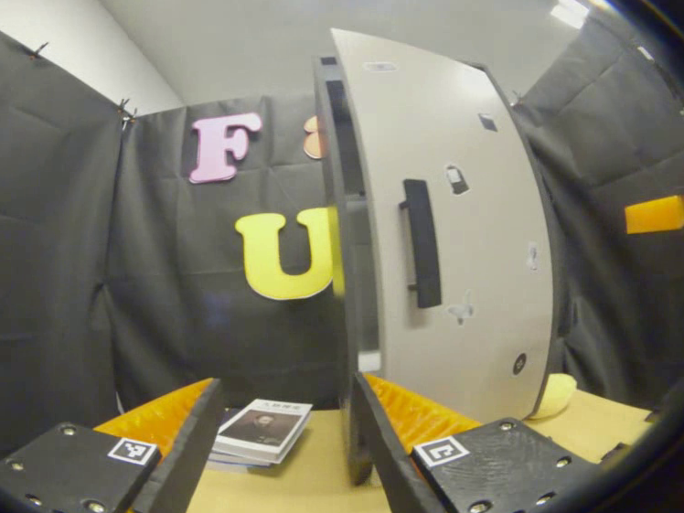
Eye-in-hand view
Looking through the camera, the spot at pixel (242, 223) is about 956 mm away.
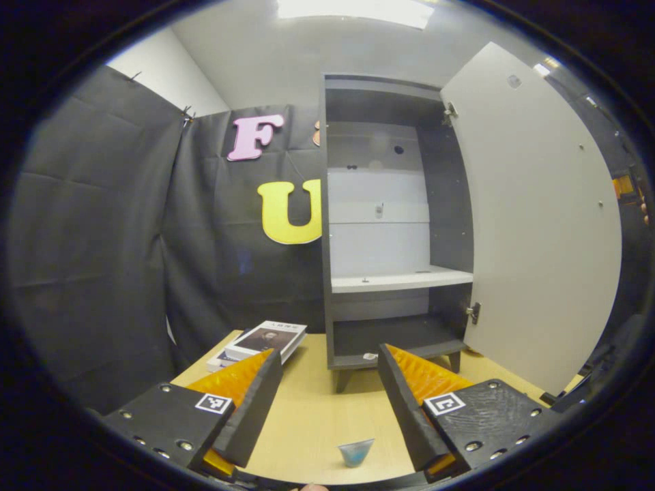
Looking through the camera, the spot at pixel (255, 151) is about 1013 mm away.
